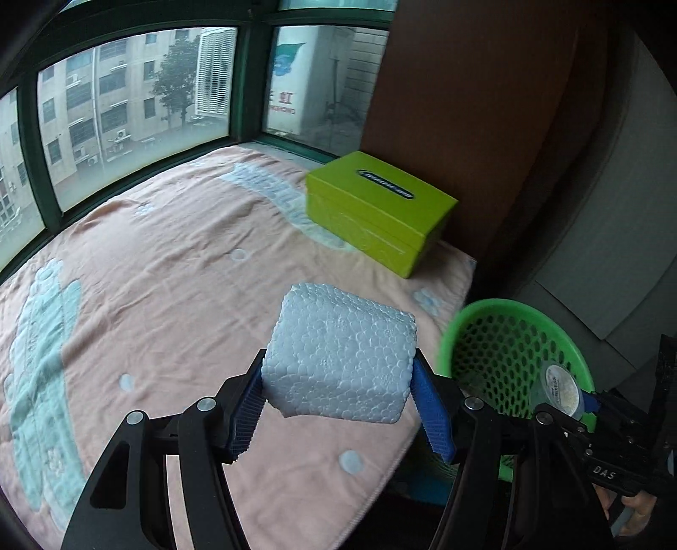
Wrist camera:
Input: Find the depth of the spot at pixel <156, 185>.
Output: The estimated depth of the spot at pixel <156, 185> from the camera is 18.1 in.
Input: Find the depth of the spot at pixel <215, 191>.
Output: The estimated depth of the spot at pixel <215, 191> from the camera is 18.4 in.
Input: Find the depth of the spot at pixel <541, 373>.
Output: The estimated depth of the spot at pixel <541, 373> from the camera is 12.7 in.
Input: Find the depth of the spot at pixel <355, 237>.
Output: The estimated depth of the spot at pixel <355, 237> from the camera is 15.6 in.
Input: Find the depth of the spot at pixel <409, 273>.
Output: The estimated depth of the spot at pixel <409, 273> from the camera is 14.5 in.
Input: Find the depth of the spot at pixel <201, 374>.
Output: The estimated depth of the spot at pixel <201, 374> from the camera is 9.3 in.
